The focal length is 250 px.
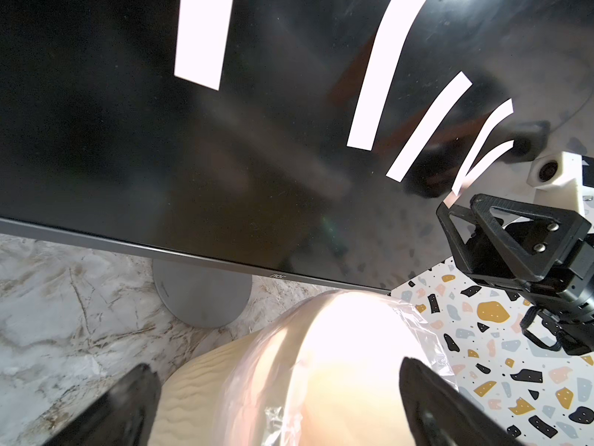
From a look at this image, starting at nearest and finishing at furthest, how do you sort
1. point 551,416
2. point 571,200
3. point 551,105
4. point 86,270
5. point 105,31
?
point 105,31 < point 551,105 < point 571,200 < point 86,270 < point 551,416

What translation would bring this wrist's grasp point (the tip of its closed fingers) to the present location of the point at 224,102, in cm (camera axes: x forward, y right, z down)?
(5.0, -3.6, -11.8)

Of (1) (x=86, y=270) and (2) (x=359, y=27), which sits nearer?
(2) (x=359, y=27)

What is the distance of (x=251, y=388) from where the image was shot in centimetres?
15.6

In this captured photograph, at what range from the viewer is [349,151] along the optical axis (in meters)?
0.200

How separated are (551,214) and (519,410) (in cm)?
64.8

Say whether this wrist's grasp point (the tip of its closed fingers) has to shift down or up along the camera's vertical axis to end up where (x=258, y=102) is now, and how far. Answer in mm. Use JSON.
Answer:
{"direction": "up", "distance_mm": 120}

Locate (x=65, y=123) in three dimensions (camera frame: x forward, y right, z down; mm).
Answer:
(126, -123, -49)

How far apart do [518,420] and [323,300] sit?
742 millimetres

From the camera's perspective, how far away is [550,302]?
226 mm

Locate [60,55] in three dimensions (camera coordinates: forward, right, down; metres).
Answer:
(0.106, -0.106, -0.070)

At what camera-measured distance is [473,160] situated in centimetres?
25.7

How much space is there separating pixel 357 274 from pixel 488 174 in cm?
19.9

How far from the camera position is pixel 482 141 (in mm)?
239

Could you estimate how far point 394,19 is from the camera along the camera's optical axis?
0.456 feet

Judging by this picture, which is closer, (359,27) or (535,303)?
(359,27)

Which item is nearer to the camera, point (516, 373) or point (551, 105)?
point (551, 105)

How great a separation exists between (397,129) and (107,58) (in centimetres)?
18.4

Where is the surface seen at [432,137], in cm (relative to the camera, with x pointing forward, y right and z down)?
(21.6, 11.0, -6.5)

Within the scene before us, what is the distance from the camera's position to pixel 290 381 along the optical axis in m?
0.147

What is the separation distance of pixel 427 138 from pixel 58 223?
0.289 m

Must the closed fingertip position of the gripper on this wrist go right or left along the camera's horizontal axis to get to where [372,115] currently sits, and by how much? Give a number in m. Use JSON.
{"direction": "right", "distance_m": 0.058}

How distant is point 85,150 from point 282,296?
1.584 ft

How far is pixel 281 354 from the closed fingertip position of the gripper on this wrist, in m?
0.081

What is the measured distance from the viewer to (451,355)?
2.352 feet

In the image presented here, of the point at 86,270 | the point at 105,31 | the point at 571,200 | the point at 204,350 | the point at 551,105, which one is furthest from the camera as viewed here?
the point at 204,350

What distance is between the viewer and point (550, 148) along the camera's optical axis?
28.4 cm
